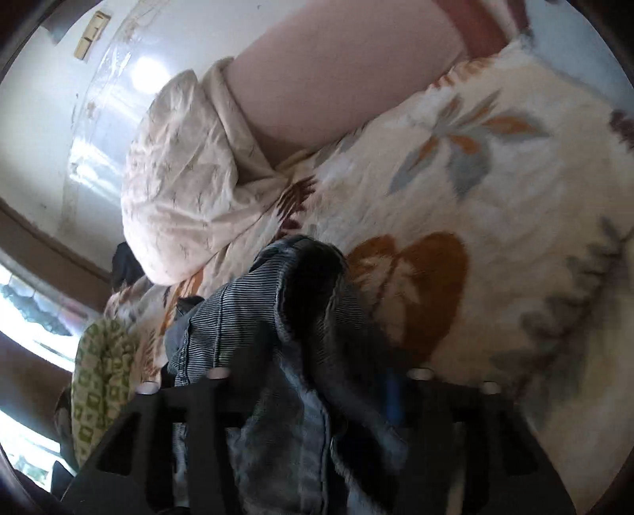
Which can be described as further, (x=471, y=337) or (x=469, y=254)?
(x=469, y=254)

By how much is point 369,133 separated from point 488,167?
16.8 cm

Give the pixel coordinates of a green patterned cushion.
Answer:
(99, 380)

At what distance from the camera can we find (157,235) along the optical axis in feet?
1.12

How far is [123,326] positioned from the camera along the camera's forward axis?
0.52m

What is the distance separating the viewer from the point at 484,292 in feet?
0.38

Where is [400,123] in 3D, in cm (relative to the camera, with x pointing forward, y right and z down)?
(23.7, 9.9, -16.5)

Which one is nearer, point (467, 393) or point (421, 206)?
point (467, 393)

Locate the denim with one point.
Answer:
(293,317)

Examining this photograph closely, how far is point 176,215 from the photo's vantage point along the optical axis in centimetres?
31.6

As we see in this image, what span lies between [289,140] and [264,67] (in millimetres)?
126

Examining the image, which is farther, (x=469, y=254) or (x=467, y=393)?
(x=469, y=254)

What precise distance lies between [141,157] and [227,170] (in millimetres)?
243

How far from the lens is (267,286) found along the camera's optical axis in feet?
0.39

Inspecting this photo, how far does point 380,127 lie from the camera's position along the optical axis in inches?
10.20

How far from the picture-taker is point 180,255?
1.186ft

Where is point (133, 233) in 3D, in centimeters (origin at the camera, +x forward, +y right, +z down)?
(39.2, -36.8, -6.4)

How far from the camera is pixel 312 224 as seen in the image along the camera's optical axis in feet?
0.79

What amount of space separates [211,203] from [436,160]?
0.27 meters
